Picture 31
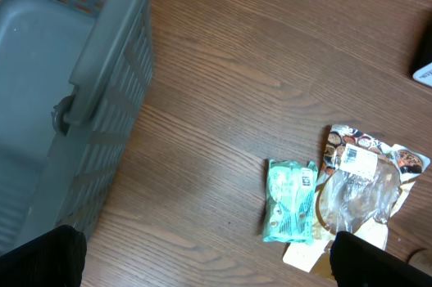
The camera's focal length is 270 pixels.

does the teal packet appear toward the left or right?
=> Right
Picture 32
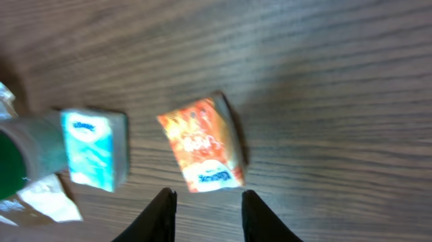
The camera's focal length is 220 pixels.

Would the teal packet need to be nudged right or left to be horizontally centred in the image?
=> Right
